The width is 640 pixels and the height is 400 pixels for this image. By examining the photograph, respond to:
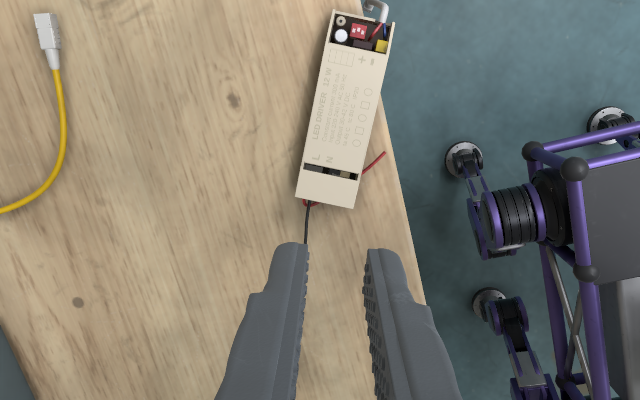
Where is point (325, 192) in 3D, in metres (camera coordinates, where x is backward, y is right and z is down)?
(-0.291, 0.003, -0.005)

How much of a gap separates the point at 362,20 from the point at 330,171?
92 millimetres

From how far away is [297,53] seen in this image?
0.296 meters

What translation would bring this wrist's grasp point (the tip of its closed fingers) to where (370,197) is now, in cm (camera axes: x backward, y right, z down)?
(-15.2, 2.8, -2.5)

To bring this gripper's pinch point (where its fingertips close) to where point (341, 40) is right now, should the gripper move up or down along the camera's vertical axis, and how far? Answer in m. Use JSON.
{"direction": "up", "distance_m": 0.115}

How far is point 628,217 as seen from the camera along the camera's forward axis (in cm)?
63.0

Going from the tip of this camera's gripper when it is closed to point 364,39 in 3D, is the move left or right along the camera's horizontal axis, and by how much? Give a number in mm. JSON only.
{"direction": "right", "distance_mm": 21}

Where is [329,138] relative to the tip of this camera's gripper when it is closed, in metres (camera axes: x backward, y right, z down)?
(-0.117, 0.000, -0.060)

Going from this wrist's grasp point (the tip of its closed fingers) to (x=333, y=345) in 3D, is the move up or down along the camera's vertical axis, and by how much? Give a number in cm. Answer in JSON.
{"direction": "down", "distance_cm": 8.3}

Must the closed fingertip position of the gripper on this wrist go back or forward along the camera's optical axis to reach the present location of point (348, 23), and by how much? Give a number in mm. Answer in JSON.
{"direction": "forward", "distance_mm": 118}

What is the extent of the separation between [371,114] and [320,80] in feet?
0.117

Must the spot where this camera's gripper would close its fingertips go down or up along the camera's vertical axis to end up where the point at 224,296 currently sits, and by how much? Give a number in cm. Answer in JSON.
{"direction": "down", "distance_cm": 4.6}

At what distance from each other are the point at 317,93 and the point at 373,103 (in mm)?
33

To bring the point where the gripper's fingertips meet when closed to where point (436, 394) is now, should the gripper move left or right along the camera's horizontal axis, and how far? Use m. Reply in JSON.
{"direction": "right", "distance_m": 0.017}

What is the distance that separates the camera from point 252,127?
0.310m

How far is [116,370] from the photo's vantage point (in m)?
0.364

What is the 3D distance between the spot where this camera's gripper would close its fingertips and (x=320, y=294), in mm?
178

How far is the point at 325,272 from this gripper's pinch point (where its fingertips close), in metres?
0.170

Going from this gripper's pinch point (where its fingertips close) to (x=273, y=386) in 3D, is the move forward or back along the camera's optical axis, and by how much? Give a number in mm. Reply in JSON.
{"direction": "back", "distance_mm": 73}

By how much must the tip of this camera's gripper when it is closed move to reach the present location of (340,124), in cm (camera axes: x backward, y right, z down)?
(-11.5, 0.6, -6.8)
